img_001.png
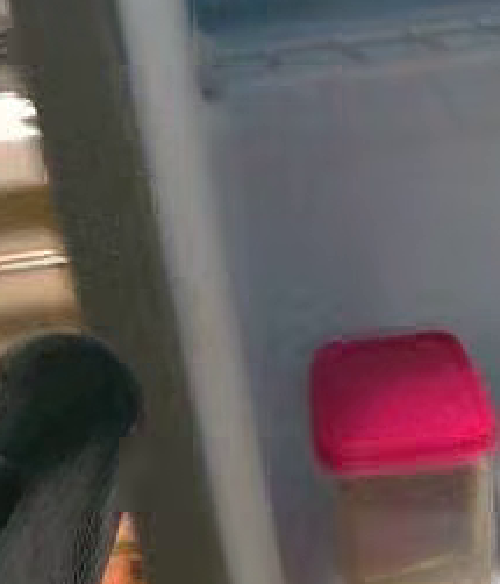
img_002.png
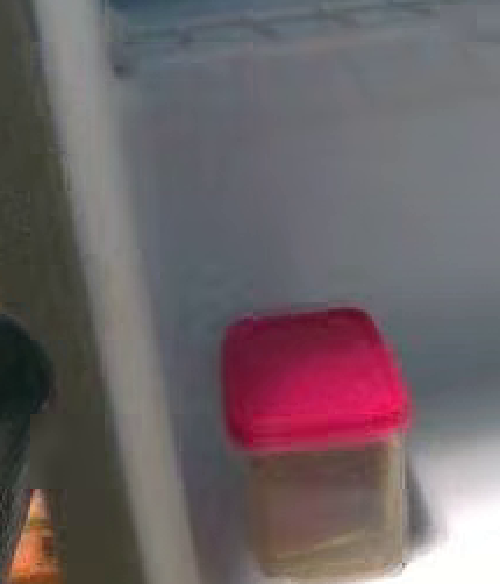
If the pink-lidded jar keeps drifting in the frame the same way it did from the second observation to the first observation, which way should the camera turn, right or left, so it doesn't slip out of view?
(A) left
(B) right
(B)
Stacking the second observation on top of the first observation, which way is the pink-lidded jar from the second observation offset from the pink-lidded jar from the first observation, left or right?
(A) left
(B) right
(A)
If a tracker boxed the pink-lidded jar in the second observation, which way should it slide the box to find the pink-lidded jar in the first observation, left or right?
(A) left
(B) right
(B)
